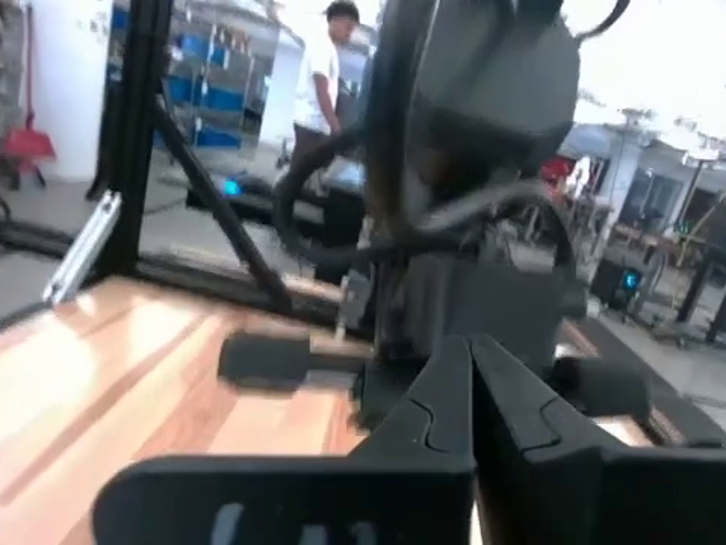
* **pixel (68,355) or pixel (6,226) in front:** pixel (68,355)
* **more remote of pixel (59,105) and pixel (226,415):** pixel (59,105)
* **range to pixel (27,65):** 3.784 metres
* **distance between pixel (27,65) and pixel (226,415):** 4.356 metres
